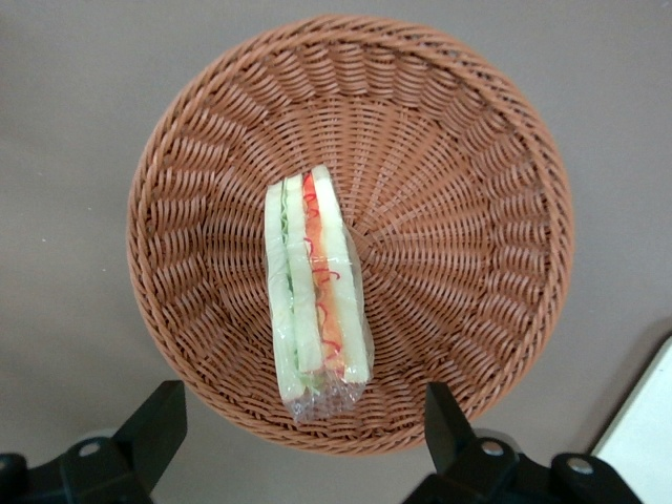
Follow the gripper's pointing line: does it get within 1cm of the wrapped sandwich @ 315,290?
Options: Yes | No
No
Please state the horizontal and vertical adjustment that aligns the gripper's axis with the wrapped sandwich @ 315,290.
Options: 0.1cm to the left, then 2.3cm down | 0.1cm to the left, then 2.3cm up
0.1cm to the left, then 2.3cm up
